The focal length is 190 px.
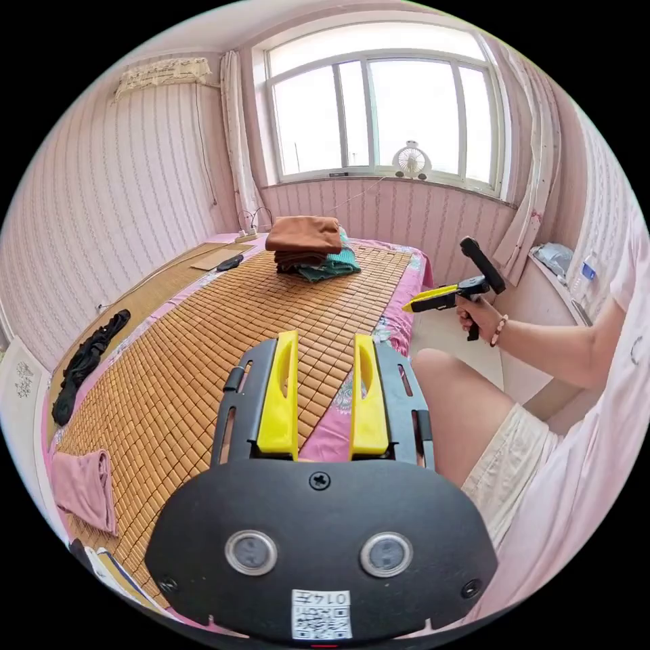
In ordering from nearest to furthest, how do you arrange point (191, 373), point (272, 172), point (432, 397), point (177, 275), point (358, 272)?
point (432, 397) < point (191, 373) < point (358, 272) < point (177, 275) < point (272, 172)

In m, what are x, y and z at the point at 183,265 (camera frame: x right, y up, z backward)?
(-1.067, 0.492, -1.125)

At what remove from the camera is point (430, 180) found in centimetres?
100.5

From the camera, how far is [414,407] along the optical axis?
73 mm

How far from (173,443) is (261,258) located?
93.2cm

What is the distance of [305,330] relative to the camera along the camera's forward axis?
1.711ft

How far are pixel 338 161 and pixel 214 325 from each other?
1.758 meters

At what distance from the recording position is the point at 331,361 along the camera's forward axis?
1.429ft

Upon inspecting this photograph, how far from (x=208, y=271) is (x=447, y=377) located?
1.190 m

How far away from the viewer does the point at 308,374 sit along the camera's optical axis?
41.1 cm

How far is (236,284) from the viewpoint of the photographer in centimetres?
77.0

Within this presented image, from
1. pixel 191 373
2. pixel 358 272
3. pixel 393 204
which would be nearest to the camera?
pixel 191 373

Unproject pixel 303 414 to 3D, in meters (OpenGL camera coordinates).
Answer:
(-0.045, -0.159, -0.345)

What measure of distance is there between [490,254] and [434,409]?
149.3cm

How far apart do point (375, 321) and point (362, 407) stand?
0.475 meters

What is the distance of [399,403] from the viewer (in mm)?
75

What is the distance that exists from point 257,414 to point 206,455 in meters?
0.371

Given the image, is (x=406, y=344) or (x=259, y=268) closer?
(x=406, y=344)

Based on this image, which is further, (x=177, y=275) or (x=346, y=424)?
(x=177, y=275)

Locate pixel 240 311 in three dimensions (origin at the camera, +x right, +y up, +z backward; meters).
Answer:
(-0.302, 0.069, -0.622)

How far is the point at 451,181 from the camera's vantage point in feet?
3.116

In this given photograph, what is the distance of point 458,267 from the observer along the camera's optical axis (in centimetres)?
127.6
